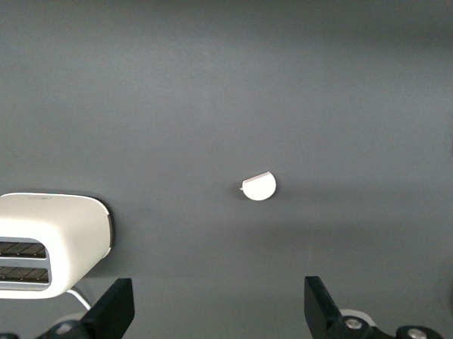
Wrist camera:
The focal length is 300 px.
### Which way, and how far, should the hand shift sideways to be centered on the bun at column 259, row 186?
2 in to the right, roughly.

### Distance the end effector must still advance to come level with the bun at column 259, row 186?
The bun at column 259, row 186: 15 in.

